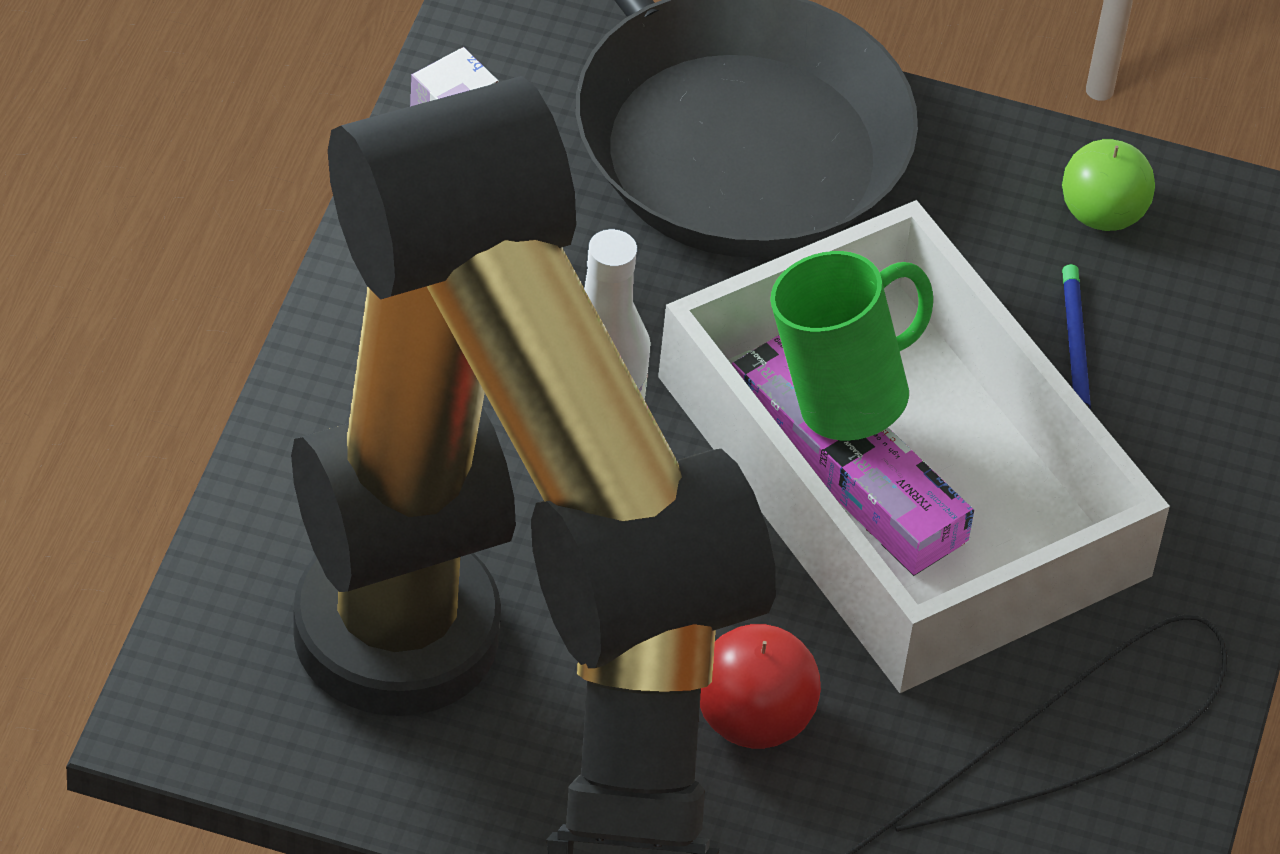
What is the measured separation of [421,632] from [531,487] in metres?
0.184

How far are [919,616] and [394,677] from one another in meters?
0.334

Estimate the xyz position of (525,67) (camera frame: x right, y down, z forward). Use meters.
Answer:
(-0.082, -0.256, 3.392)

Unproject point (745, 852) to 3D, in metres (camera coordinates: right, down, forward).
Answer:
(0.066, 0.267, 2.979)

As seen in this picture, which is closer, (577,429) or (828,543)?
(577,429)

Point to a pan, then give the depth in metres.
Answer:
(745, 121), 3.368 metres

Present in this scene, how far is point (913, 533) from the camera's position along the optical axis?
3.099m

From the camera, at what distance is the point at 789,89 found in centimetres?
339.0

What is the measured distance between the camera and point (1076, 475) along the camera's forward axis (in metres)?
3.156

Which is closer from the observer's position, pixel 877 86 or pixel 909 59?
pixel 877 86

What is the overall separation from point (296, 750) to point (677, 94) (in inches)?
24.71

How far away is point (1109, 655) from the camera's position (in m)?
3.092

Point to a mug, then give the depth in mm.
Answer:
(846, 341), 3065 mm

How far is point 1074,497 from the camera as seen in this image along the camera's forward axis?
10.401ft

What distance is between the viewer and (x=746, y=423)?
10.230 ft

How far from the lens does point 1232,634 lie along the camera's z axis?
311.3cm

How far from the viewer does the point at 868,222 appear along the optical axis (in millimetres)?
3219

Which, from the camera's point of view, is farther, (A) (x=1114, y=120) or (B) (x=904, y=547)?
(A) (x=1114, y=120)

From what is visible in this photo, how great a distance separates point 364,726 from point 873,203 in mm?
542
